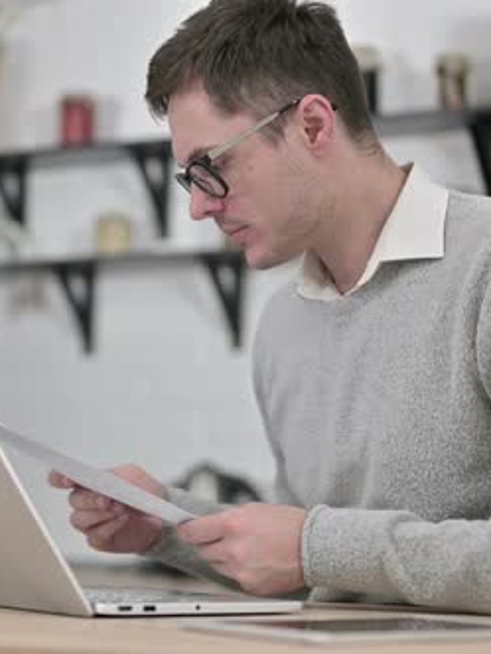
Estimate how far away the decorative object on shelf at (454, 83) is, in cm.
321.7
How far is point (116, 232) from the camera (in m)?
3.578
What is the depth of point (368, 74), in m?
3.252
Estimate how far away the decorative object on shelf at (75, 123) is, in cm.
364.2
